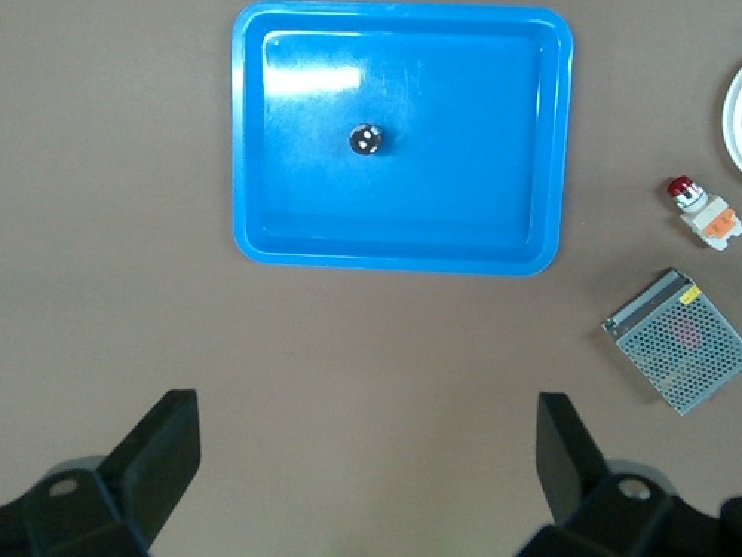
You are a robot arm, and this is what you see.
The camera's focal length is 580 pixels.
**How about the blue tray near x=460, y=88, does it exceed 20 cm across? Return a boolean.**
true

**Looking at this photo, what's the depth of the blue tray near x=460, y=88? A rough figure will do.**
59 cm

